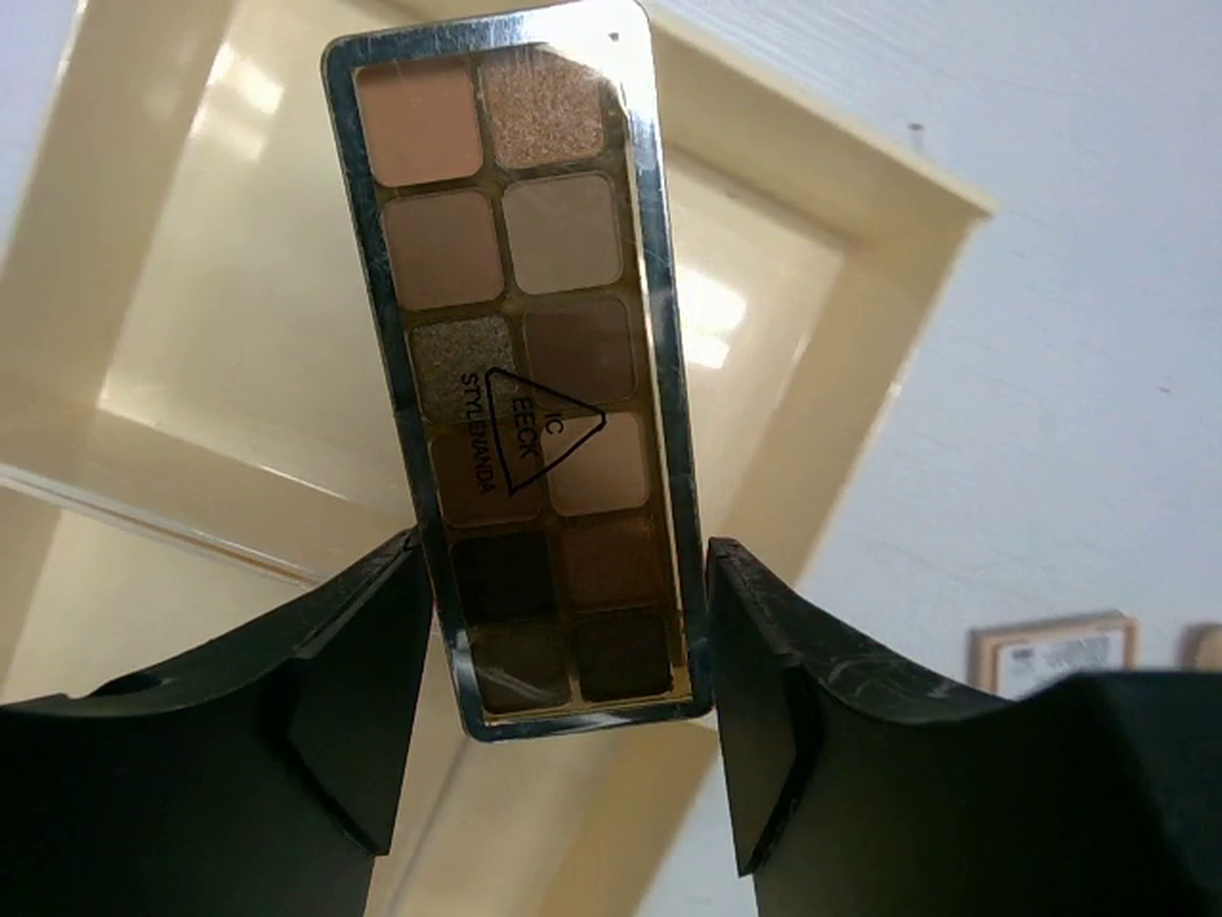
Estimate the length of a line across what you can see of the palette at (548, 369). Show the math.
Real size ≈ 5.0 cm
Endpoints: (392, 389), (678, 353)
Size in the image = √((678 - 392)² + (389 - 353)²) = 288 px
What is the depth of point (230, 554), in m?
0.194
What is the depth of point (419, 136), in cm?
11.8
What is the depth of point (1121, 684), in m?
0.036
